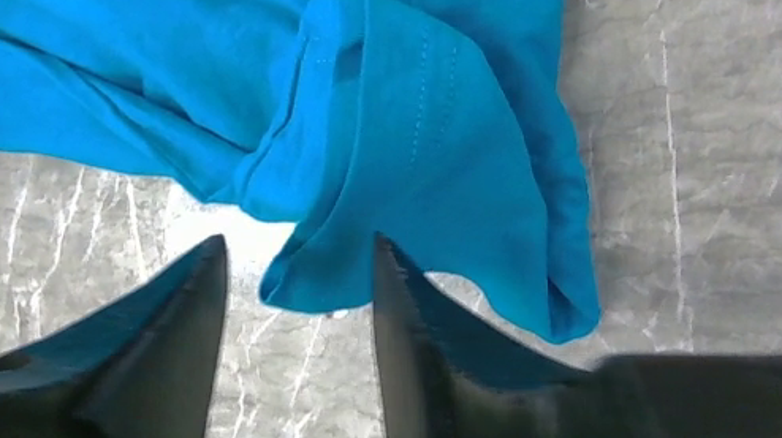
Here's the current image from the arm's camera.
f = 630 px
- the cloth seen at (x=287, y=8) offset from the jaw tips along pointing direction: 10cm.
